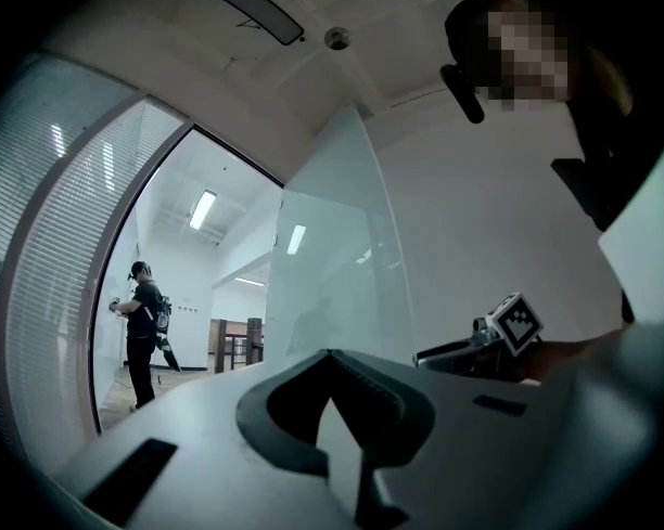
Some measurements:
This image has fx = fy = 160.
Q: Estimate the extra distance from the camera to the spot at pixel (196, 214) compared with the spot at pixel (299, 154). Report lengths in metres.
A: 0.69 m more distance.
Q: How far into the scene is the spot at pixel (255, 218), counting from the camera, in metres?
A: Roughly 2.97 m from the viewpoint.
Q: Judge whether the spot at pixel (297, 121) lies more than 4 m away from the camera.
A: No
Q: Can you tell me which is farther away, the spot at pixel (451, 298) or the spot at pixel (207, 286)?
A: I think the spot at pixel (207, 286).
Q: Guess how far the spot at pixel (403, 159) is from the lens. Report lengths in metres.
A: The spot at pixel (403, 159) sits about 1.03 m away.
